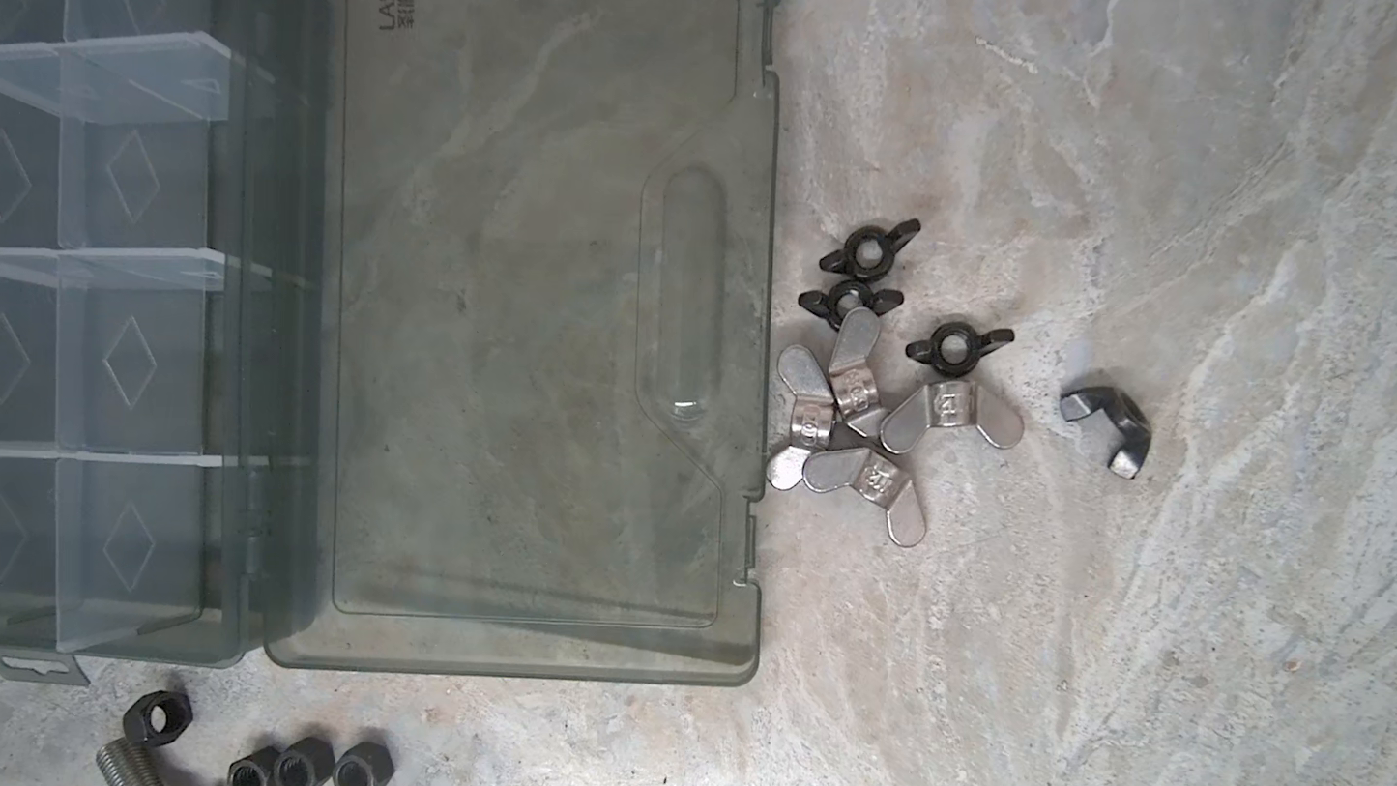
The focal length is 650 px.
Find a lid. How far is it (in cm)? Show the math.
Location: (525, 26)
Edge pixels: (303, 265), (768, 281)
Apparent span = √((768 - 303)² + (281 - 265)²) = 465 px
Physical span ≈ 21.2 cm
Distance from the camera = focal length · physical span / apparent span = 650 · 21.2 / 465 = 29.6 cm
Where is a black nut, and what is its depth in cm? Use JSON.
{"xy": [163, 703], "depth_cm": 30.4}
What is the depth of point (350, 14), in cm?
29.4
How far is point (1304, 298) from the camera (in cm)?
24.6
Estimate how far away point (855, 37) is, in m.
0.266
